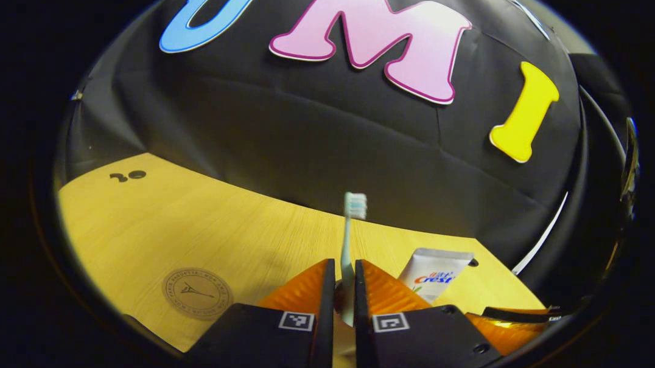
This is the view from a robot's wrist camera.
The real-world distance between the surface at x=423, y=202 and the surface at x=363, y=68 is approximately 36 cm.
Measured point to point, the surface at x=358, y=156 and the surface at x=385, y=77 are 18 cm apart.
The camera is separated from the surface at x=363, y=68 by 28 cm.
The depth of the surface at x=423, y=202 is 42 cm.
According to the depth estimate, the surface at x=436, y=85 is 29 cm from the camera.
